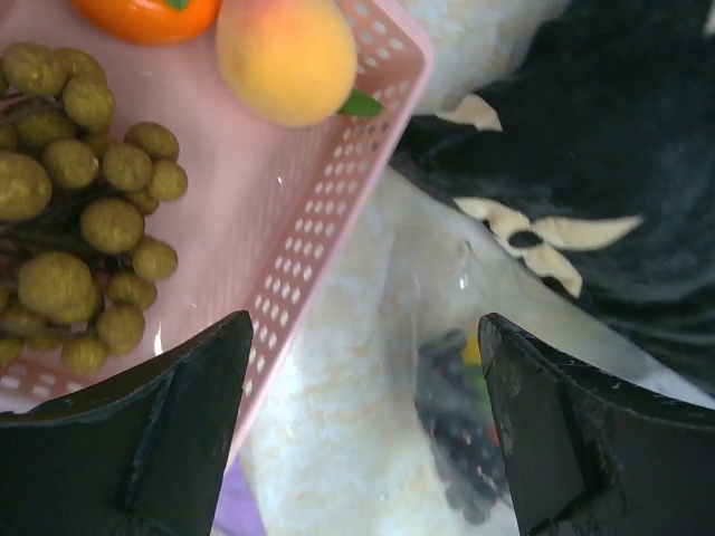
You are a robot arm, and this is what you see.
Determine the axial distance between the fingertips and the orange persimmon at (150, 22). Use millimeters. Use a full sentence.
Looking down the gripper's axis, the fingertips are behind the orange persimmon at (150, 22) by 152 millimetres.
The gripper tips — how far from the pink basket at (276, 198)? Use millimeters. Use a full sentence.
The pink basket at (276, 198) sits 192 millimetres from the gripper's fingertips.
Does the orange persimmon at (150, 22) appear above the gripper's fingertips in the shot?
Yes.
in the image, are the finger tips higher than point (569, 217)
No.
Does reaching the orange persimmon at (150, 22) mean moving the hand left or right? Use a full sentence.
Horizontally, the orange persimmon at (150, 22) is offset from the gripper to the left.
